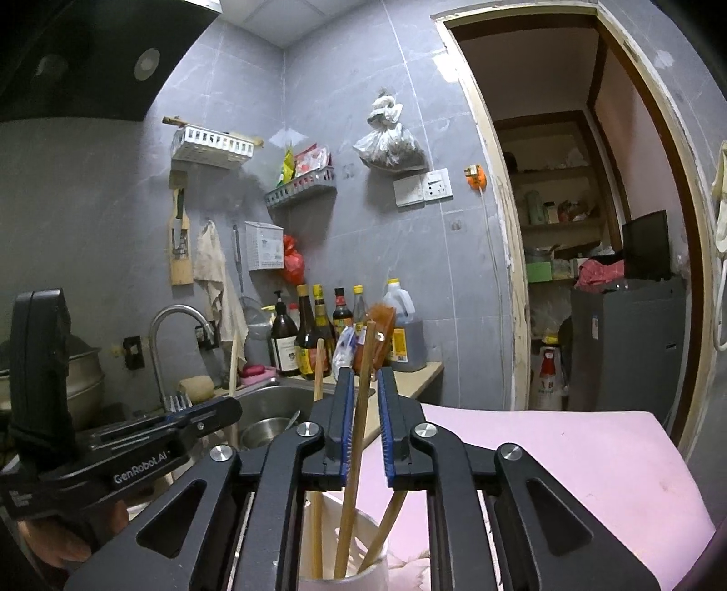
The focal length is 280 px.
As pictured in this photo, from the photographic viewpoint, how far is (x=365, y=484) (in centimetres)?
29.6

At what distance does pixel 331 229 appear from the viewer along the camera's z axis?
92.2cm

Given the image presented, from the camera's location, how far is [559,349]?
1392 mm

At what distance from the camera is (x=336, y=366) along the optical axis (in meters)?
0.72

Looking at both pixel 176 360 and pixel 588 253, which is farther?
pixel 588 253

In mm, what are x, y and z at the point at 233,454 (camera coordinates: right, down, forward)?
(-36, 43, 65)

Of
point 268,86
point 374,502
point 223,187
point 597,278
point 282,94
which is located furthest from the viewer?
point 597,278

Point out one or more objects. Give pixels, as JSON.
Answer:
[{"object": "white holder", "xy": [377, 563]}]

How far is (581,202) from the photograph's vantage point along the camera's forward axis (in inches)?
54.60

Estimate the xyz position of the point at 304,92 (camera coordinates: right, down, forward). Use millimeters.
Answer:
(-242, -905, 930)

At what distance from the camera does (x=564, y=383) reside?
129.5cm

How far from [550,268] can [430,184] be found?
1.28m

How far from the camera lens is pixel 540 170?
1505mm

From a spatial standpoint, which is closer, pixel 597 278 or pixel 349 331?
pixel 349 331

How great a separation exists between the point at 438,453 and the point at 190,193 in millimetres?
891

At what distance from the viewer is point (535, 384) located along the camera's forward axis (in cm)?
141.2

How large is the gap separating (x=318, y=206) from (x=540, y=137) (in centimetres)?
177.4

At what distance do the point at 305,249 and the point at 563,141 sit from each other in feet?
6.43
